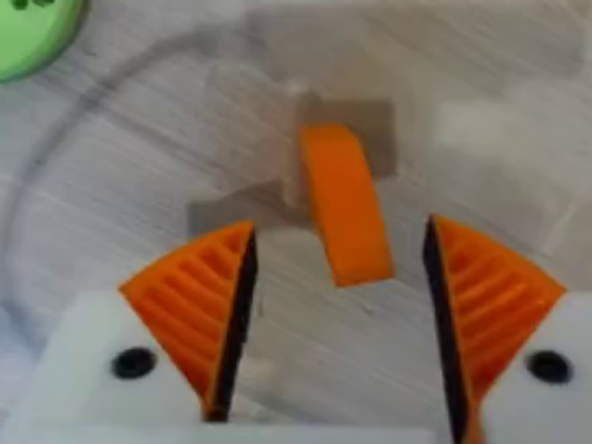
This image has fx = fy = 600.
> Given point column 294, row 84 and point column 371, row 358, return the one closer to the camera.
point column 294, row 84
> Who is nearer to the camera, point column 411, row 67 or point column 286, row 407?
point column 411, row 67
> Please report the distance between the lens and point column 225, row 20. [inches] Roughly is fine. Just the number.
10
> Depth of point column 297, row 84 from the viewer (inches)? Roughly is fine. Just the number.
10
